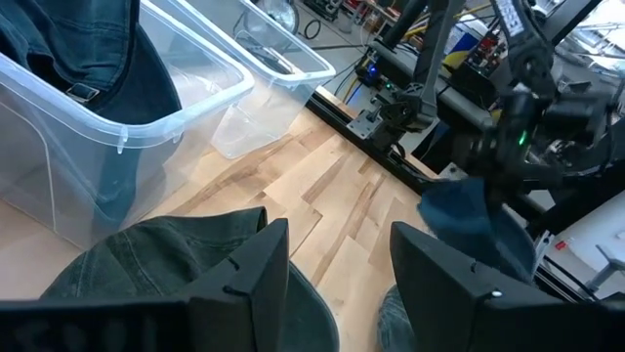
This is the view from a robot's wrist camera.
Operator: Give the along-axis distance from the fingertip plane to the mid-table olive cap at column 166, row 264. (Unit: meters) Digits only.
Robot: 0.140
Operator: Move the end effector until it points at the mid-table olive cap at column 166, row 264 — how far in each direction, sideways and vertical, in meters?
Robot: left: 0.143, down: 0.111
